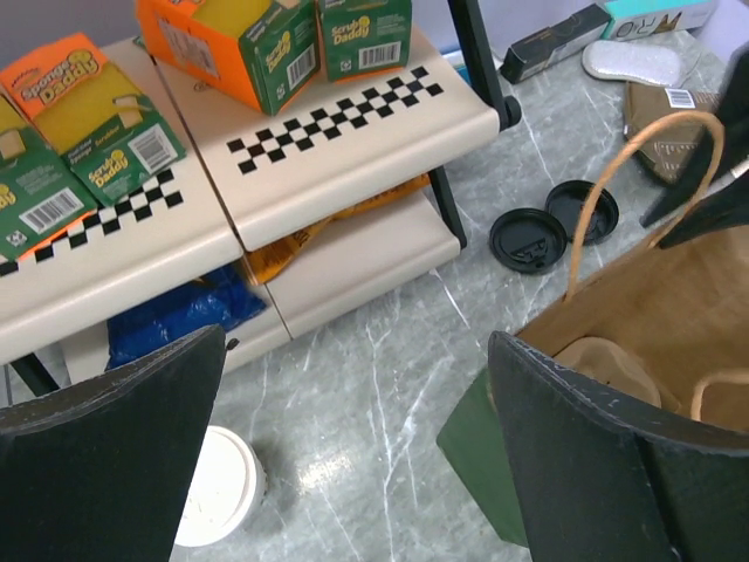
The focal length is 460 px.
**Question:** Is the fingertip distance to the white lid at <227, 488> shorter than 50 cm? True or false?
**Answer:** True.

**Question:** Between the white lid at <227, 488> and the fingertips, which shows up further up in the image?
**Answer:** The fingertips.

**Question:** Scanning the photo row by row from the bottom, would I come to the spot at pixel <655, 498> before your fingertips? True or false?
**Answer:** True.

